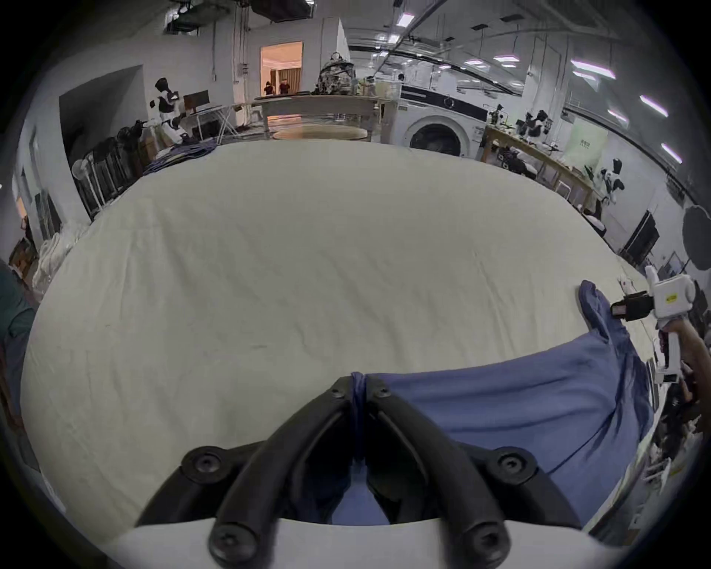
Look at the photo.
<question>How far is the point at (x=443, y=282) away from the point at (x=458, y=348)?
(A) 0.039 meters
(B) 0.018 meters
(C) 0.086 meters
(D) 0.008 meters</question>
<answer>(C)</answer>
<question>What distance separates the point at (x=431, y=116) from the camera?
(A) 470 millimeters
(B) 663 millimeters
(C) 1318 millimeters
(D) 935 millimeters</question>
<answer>(D)</answer>
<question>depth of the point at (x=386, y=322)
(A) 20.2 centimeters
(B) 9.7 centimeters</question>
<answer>(A)</answer>
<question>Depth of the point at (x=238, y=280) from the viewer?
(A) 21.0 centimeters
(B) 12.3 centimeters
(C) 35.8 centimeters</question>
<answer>(A)</answer>
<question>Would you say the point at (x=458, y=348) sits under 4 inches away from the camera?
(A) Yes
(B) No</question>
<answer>(B)</answer>
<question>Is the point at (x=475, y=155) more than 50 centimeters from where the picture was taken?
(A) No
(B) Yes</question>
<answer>(B)</answer>
